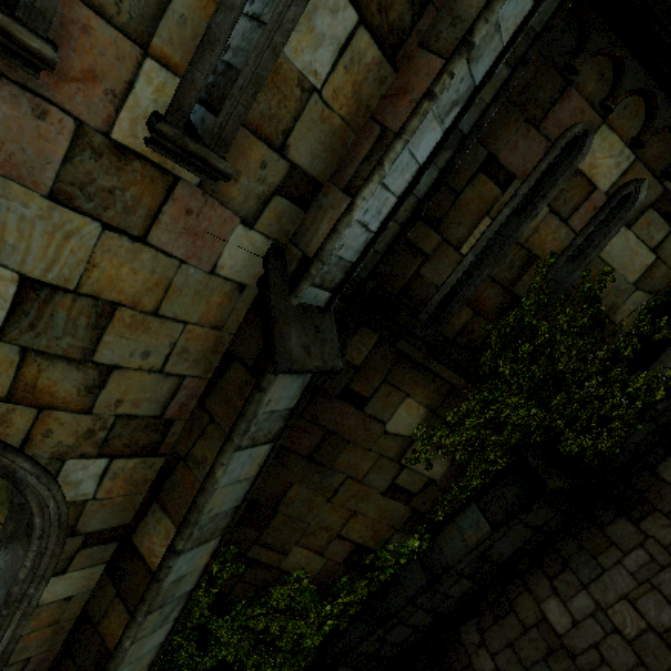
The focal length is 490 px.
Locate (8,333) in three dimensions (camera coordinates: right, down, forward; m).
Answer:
(-1.95, 0.00, 2.81)

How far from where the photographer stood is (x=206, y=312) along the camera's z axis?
3.69 meters

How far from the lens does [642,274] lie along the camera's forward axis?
250 inches

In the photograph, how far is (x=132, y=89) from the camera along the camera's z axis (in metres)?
2.62

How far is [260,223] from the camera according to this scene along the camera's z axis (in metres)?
3.60

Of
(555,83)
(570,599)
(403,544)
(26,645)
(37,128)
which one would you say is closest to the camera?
(37,128)

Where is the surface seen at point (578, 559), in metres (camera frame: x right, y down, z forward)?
(2.95, 2.77, 5.94)

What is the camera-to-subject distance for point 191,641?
635 cm

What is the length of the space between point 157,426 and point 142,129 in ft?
7.45

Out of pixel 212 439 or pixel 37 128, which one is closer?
pixel 37 128

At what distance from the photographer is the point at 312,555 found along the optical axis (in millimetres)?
6642

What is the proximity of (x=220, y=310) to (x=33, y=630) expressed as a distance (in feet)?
12.0

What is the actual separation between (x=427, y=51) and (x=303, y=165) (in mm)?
1082

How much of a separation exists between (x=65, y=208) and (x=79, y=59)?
0.71 m

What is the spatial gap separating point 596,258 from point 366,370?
2.97m

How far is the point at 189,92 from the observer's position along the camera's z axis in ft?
9.01

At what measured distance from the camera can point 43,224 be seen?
2677mm

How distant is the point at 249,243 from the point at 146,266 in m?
0.80

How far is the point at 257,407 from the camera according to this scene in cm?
385

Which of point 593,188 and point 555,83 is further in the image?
point 593,188

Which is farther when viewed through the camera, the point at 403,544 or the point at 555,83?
the point at 403,544

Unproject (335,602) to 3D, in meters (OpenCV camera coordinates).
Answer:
(-0.01, 3.89, 6.71)

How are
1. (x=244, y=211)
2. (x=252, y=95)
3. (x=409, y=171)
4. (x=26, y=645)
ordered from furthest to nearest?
(x=26, y=645)
(x=409, y=171)
(x=244, y=211)
(x=252, y=95)
